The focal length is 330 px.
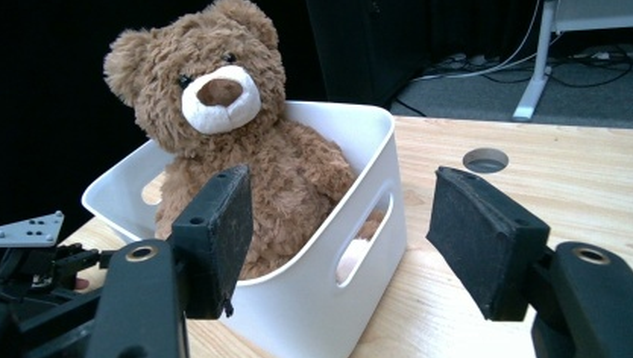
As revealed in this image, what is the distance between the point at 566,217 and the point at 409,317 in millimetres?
179

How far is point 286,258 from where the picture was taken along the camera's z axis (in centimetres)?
30.3

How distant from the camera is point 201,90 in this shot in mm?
248

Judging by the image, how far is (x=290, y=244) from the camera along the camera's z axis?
0.958 ft

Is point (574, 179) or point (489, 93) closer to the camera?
point (574, 179)

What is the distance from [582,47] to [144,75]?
2133 millimetres

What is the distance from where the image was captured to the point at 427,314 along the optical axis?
0.910 feet

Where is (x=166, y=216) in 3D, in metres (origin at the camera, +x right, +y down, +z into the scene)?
(-0.136, 0.034, 0.297)

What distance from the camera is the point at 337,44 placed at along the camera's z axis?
5.035ft

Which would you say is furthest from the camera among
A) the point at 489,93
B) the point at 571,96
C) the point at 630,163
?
the point at 489,93

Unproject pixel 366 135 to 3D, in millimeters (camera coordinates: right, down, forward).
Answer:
(44, -38, 291)

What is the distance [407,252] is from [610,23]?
162.2cm

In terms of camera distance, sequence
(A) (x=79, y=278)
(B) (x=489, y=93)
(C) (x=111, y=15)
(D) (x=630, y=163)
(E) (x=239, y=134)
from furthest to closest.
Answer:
(B) (x=489, y=93) → (C) (x=111, y=15) → (A) (x=79, y=278) → (D) (x=630, y=163) → (E) (x=239, y=134)

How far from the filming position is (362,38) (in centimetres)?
145.8

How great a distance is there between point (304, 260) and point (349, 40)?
4.866 feet

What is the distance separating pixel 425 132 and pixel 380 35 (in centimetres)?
122.7

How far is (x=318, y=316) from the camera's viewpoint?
208 mm

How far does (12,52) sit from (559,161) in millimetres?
1196

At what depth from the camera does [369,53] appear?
1497 millimetres

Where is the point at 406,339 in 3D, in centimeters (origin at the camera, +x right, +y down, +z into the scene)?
(7.3, 13.0, 26.7)

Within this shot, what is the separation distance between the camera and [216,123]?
0.259m

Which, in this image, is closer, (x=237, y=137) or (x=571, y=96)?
(x=237, y=137)

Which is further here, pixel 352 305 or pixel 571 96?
pixel 571 96
